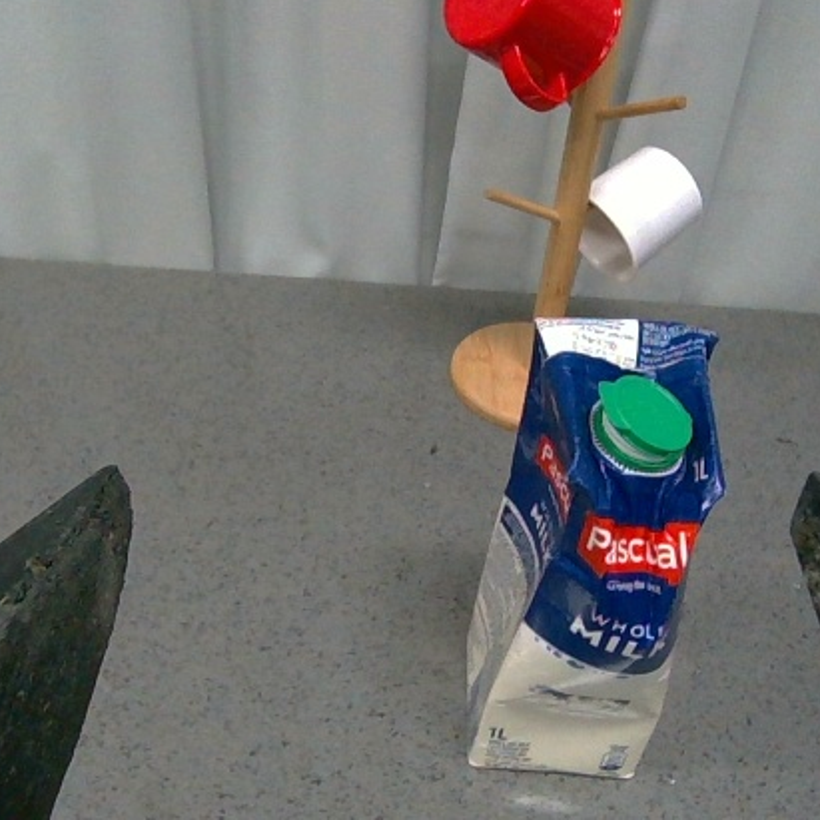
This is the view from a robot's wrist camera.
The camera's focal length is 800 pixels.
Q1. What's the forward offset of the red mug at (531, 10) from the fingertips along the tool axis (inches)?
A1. 13.6

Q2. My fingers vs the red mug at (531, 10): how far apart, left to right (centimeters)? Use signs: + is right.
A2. 6.4

